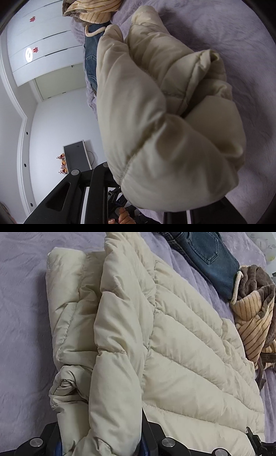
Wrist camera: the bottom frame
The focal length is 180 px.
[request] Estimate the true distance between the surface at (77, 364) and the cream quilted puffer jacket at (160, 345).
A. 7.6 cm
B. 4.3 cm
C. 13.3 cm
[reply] A.
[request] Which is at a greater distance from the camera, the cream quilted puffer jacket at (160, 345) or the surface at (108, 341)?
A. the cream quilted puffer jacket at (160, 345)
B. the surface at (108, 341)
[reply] A.
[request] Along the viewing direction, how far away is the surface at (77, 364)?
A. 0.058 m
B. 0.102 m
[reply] B.
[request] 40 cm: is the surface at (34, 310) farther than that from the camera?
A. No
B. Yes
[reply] A.
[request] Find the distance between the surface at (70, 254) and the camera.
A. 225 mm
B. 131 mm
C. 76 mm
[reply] B.
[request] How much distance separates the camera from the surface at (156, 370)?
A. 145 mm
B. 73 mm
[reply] A.
